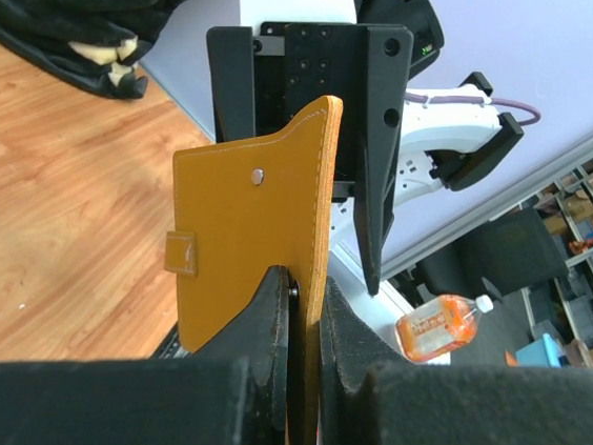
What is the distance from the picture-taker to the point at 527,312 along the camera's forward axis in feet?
15.561

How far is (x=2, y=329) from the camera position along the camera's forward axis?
44.0 cm

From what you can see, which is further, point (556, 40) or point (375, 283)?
point (556, 40)

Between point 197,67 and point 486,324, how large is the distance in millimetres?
3590

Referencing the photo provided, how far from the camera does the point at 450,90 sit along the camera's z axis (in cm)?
46.4

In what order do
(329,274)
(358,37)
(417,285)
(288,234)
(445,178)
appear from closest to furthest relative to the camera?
(288,234) < (358,37) < (445,178) < (329,274) < (417,285)

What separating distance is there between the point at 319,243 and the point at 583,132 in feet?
2.711

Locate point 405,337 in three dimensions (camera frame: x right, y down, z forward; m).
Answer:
(0.225, 0.236, 0.931)

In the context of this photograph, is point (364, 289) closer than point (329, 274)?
No

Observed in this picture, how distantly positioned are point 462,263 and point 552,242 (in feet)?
1.672

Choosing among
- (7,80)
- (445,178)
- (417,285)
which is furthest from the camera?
(417,285)

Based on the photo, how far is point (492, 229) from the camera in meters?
2.719

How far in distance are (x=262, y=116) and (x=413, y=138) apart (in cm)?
24.4

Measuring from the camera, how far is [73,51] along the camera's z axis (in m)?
0.664

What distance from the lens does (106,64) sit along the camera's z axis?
27.70 inches

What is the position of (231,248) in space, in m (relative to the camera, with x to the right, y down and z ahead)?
(-0.024, 0.010, 0.170)

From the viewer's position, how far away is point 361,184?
210 mm

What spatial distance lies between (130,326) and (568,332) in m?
4.897

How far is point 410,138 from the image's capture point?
42.2 centimetres

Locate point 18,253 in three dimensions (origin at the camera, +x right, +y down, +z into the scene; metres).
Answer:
(-0.297, 0.033, 0.490)

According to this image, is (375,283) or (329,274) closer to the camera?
(375,283)

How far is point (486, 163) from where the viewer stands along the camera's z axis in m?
0.519

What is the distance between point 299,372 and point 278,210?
0.053 m
